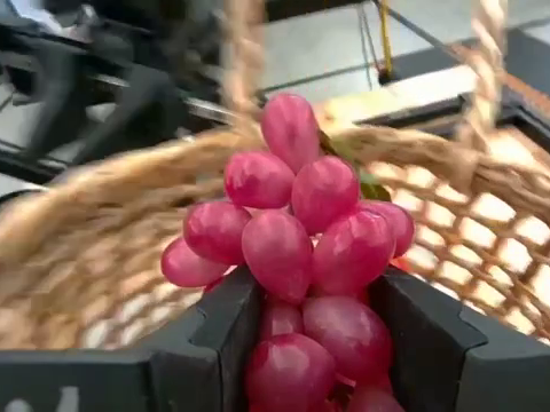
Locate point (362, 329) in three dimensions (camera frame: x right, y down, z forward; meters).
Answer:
(0.020, 0.028, 0.083)

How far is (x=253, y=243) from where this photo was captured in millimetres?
87

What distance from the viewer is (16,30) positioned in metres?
0.239

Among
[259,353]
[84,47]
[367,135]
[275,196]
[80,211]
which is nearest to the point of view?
[259,353]

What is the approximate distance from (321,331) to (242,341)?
1.9 cm

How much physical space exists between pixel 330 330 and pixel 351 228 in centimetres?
2.4

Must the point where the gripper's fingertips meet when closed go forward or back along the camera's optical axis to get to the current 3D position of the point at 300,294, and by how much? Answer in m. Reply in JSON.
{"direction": "back", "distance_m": 0.019}

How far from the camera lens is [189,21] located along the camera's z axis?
0.794 feet

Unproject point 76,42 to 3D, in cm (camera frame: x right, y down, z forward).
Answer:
(-12.5, -10.3, 23.6)

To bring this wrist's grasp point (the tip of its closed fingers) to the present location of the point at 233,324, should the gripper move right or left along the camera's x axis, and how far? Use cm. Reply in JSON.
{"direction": "left", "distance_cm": 2.1}

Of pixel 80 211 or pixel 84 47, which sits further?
pixel 84 47

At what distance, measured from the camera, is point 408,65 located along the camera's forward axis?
2429 millimetres

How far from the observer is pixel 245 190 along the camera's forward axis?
10.0cm

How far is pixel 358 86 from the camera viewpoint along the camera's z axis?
2350 mm

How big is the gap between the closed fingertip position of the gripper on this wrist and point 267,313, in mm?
25

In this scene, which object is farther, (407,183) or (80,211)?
(407,183)

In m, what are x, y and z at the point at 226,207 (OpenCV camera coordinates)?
(-0.013, 0.000, 0.102)

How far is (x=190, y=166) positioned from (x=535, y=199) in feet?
0.527

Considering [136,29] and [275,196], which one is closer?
[275,196]

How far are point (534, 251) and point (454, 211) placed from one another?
44mm

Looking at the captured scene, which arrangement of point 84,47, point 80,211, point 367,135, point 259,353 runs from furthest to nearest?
point 84,47
point 367,135
point 80,211
point 259,353

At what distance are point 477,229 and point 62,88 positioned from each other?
0.851ft

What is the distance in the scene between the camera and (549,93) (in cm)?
191.1

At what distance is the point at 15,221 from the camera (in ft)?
0.425

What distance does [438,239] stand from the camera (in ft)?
0.776

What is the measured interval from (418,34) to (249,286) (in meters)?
3.166

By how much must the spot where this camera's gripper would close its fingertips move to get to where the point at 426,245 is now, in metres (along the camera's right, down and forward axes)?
(0.087, 0.007, 0.133)
